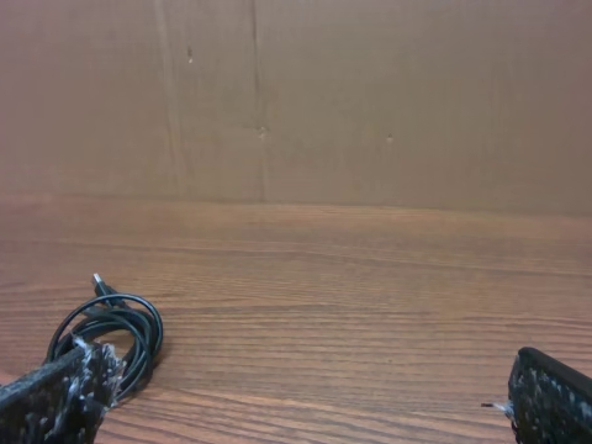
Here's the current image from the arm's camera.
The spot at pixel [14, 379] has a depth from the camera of 34.1 centimeters.
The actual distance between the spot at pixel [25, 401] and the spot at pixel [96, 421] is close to 2.2 centimeters.
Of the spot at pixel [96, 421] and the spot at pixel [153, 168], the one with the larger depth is the spot at pixel [153, 168].
